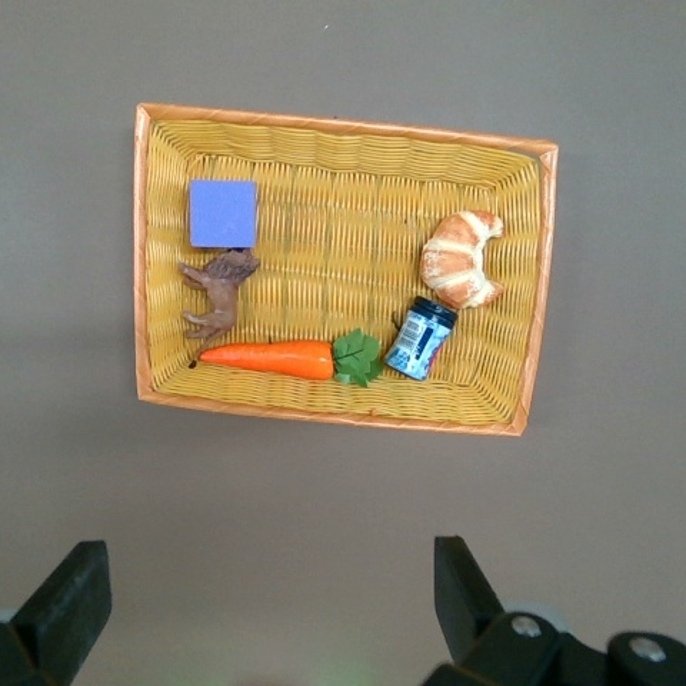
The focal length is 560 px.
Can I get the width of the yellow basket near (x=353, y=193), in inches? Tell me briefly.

I'd put it at 15.3 inches.

